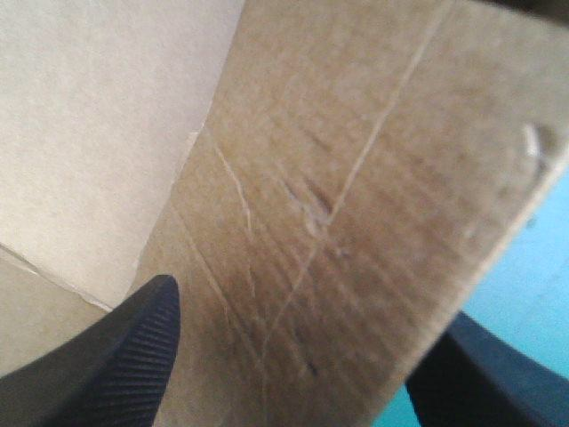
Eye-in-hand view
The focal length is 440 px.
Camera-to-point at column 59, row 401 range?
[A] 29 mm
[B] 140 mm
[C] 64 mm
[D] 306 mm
C
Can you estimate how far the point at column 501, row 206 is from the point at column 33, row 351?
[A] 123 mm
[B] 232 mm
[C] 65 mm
B
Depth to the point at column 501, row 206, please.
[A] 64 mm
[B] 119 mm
A
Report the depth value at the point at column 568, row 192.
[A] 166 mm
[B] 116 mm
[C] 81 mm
A
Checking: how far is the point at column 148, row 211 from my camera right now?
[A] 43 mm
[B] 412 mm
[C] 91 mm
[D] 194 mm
D
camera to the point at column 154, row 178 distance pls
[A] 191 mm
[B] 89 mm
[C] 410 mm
A
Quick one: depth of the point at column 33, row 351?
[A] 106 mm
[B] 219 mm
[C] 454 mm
B
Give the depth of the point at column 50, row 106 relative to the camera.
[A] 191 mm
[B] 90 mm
A
